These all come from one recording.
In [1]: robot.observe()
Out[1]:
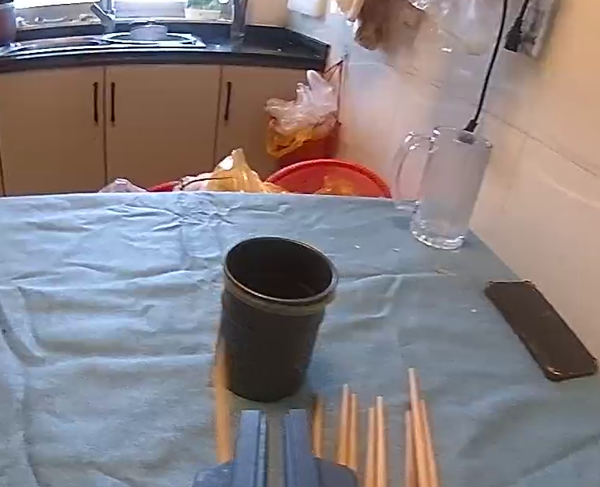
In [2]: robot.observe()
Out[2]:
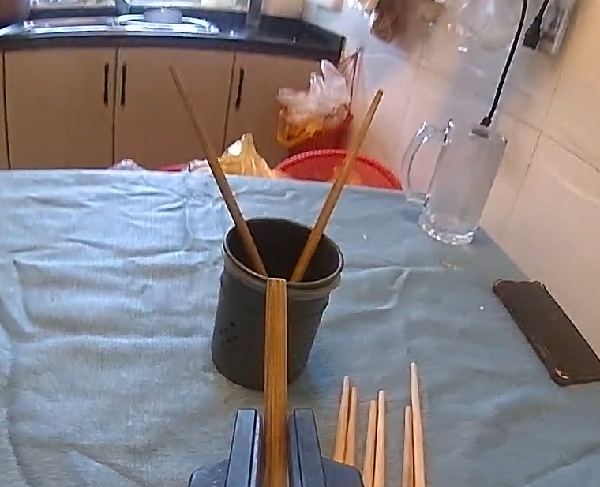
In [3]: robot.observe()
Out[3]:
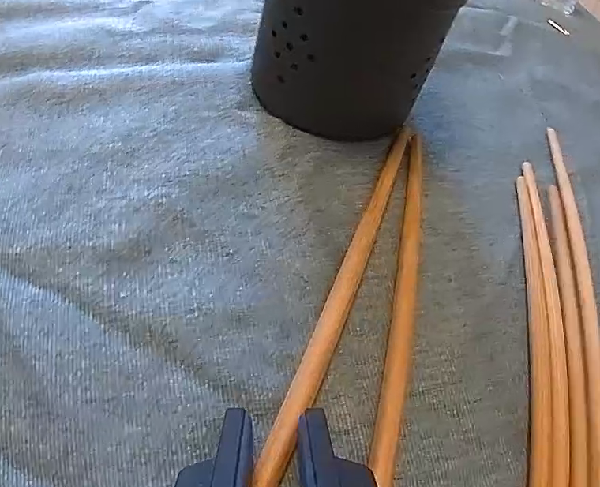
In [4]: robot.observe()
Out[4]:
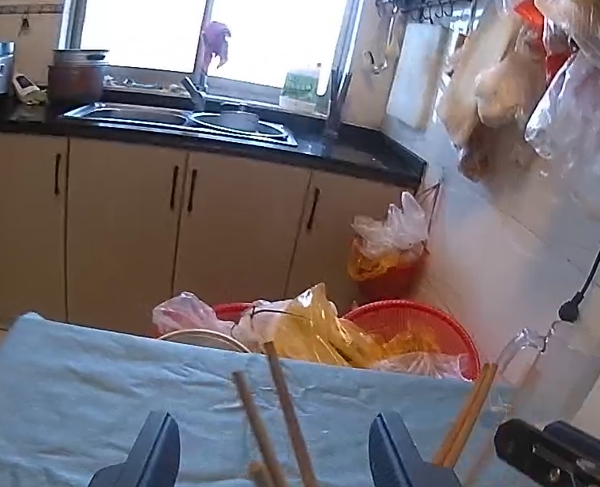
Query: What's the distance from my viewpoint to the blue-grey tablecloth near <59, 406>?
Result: ~402 mm.
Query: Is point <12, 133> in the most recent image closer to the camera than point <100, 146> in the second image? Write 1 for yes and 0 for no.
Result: 1
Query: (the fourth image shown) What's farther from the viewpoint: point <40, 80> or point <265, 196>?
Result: Point <40, 80>.
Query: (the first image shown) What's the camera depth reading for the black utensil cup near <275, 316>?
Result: ~311 mm.
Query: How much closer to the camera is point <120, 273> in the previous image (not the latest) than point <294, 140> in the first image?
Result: 1241 mm.
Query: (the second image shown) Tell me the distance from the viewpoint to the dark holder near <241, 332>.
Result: ~316 mm.
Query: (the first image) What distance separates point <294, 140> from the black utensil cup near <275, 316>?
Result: ~1126 mm.
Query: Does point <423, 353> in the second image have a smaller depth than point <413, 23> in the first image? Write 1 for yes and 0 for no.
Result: 1
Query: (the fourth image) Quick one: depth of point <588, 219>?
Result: ~712 mm.
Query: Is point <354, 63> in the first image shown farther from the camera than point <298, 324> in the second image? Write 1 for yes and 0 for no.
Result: 1
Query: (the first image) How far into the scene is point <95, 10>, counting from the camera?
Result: ~1596 mm.
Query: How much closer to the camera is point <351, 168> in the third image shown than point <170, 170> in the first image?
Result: 1372 mm.
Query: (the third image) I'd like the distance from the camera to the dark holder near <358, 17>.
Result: ~152 mm.
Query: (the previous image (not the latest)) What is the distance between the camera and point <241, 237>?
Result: ~160 mm.
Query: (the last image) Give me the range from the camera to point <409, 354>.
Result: ~927 mm.
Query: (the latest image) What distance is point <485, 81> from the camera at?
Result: ~903 mm.
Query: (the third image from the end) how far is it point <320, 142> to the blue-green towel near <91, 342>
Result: ~1148 mm.
